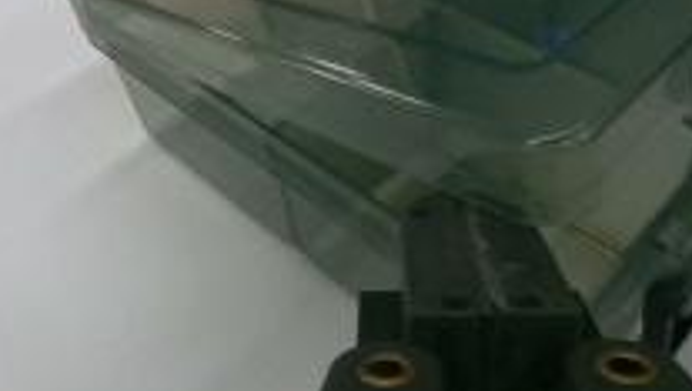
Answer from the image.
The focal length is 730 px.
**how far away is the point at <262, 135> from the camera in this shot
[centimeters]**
13.7 centimeters, roughly.

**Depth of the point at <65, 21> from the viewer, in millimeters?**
I'd say 239 millimeters.

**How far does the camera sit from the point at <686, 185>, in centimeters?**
The depth is 11.9 centimeters.

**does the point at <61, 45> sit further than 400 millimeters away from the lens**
no

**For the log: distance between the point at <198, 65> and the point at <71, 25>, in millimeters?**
It's about 110 millimeters.

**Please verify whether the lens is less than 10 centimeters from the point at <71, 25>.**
no

